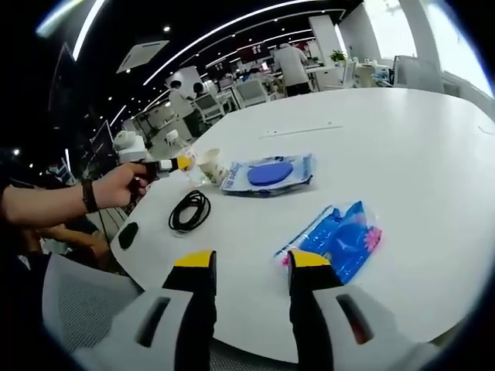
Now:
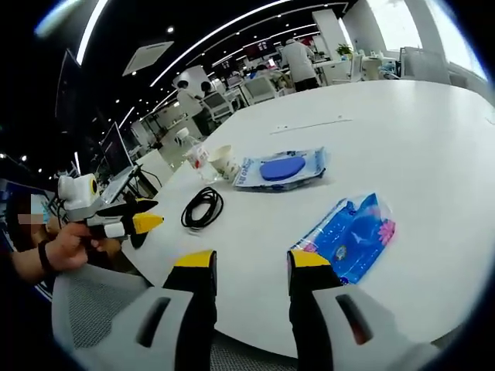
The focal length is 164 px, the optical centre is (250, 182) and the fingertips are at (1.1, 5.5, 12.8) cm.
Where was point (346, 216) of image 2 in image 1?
[331, 222]
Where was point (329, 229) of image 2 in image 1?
[315, 236]
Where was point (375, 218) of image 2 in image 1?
[360, 225]
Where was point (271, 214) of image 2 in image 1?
[258, 219]
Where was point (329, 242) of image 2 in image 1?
[314, 248]
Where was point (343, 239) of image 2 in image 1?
[329, 246]
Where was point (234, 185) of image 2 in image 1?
[222, 189]
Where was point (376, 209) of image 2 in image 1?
[362, 217]
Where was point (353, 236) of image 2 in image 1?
[339, 242]
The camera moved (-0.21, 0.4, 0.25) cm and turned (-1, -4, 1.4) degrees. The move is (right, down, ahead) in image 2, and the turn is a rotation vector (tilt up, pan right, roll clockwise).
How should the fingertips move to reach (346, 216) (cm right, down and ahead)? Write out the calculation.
Match in image 1: (331, 222)
Lens distortion: too large to triangulate
Depth by eye ~ 20.2 cm
Right of the camera ~ 13.7 cm
Down from the camera ~ 4.7 cm
Offset = (right, down, depth) - fingertips = (13.7, 4.7, 20.2) - (1.1, 5.5, 12.8) = (12.6, -0.8, 7.4) cm
If I closed now, would that point be between the fingertips? no
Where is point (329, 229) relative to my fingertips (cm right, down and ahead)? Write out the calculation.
Match in image 1: (315, 236)
Lens distortion: too large to triangulate
Depth by eye ~ 20.2 cm
Right of the camera ~ 11.1 cm
Down from the camera ~ 6.6 cm
Offset = (right, down, depth) - fingertips = (11.1, 6.6, 20.2) - (1.1, 5.5, 12.8) = (10.0, 1.1, 7.4) cm
If I closed now, would that point be between the fingertips? no
